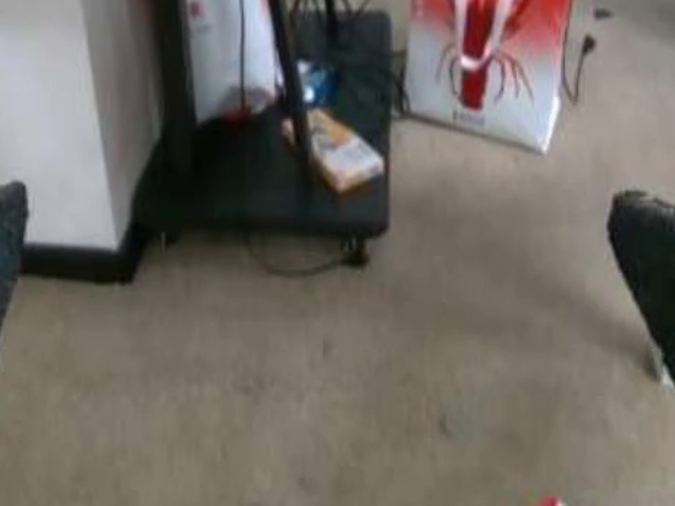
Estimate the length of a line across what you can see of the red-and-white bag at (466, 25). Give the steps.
Real span ~ 27.9 cm
Edge pixels: (409, 18), (565, 38)
Apparent span = sqrt((565 - 409)**2 + (38 - 18)**2) = 157 px
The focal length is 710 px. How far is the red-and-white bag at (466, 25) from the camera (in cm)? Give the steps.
Depth = focal length * real span / apparent span = 710 * 27.9 / 157 = 126.2 cm
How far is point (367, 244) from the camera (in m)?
1.170
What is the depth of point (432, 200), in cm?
124.7
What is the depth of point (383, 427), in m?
0.906
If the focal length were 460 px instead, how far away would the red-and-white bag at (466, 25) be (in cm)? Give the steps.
Depth = focal length * real span / apparent span = 460 * 27.9 / 157 = 81.7 cm
